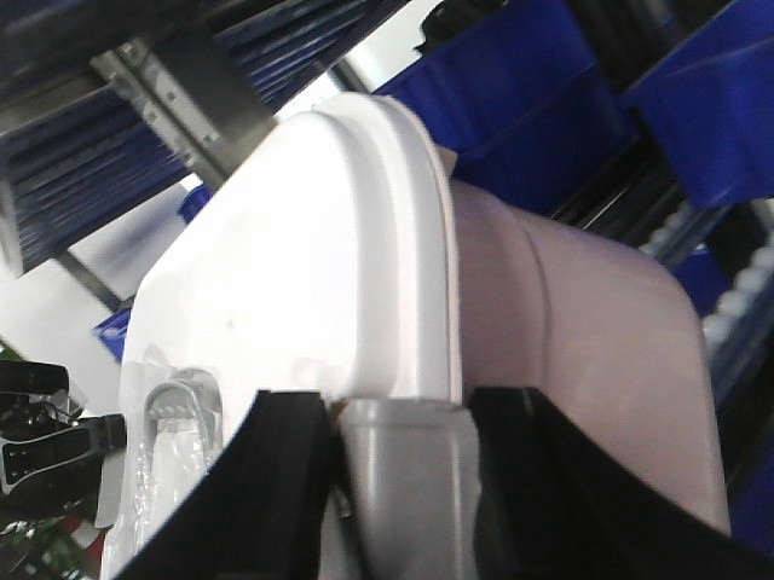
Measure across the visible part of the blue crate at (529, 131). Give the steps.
Actual size ~ 28.8 cm
Opposite edges: (460, 34), (572, 191)
Size in the image = sqrt((572 - 460)**2 + (191 - 34)**2) = 193 px
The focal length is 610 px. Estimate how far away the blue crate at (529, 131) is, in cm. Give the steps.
Depth = focal length * actual size / size in the image = 610 * 28.8 / 193 = 91.0 cm
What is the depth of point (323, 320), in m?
0.133
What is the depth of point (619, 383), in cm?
18.8
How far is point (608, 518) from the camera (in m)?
0.074
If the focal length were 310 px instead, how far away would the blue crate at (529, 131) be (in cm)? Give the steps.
Depth = focal length * actual size / size in the image = 310 * 28.8 / 193 = 46.3 cm
